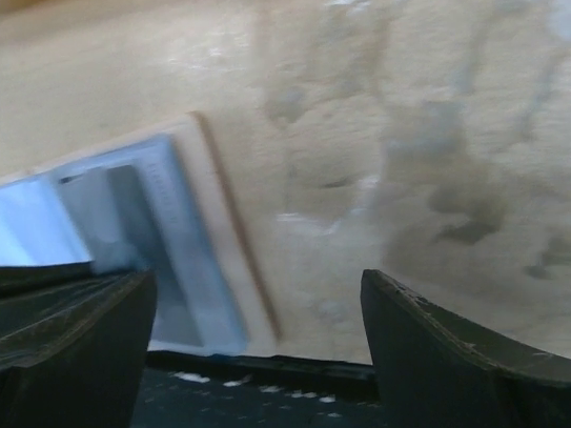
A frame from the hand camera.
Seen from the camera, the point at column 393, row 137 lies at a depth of 14.1 cm.
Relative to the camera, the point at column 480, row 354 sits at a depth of 8.0 cm.
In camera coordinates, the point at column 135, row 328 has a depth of 12.5 cm.
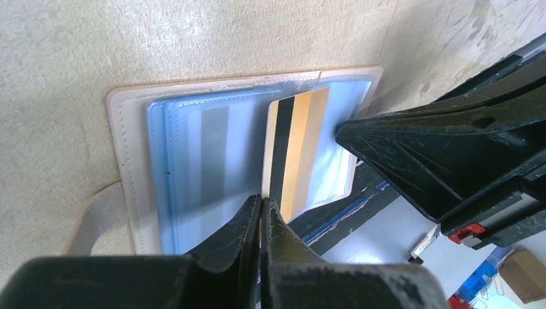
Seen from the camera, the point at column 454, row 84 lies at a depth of 27.2 cm.
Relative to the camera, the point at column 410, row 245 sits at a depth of 57.9 cm.
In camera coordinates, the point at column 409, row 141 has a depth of 15.9 cm.
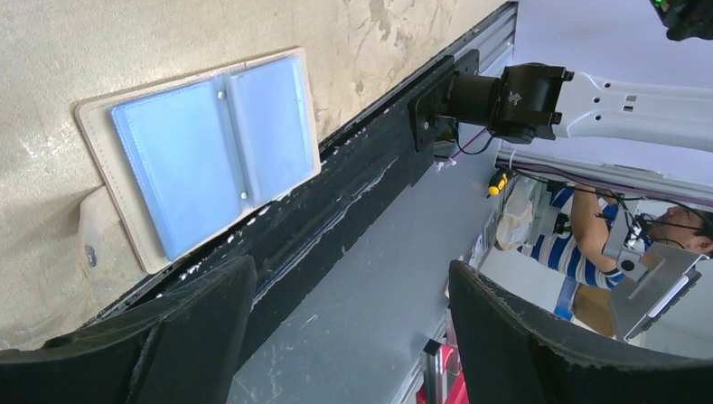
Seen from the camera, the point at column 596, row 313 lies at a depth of 252.8 cm.
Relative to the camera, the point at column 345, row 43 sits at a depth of 33.2 cm.
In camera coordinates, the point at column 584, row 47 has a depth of 64.8 cm.
